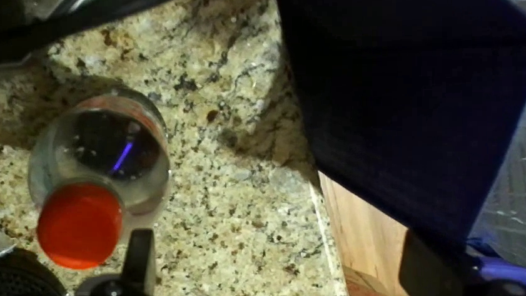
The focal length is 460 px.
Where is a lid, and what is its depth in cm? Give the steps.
Location: (79, 225)
Edge pixels: (70, 268), (88, 183)
Apparent span = sqrt((88 - 70)^2 + (268 - 183)^2) = 87 px
True span ≈ 3.1 cm
Distance from the camera = focal length * true span / apparent span = 460 * 3.1 / 87 = 16.4 cm
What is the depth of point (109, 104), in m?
0.245
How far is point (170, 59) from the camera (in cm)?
36.7
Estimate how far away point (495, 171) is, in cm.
25.0
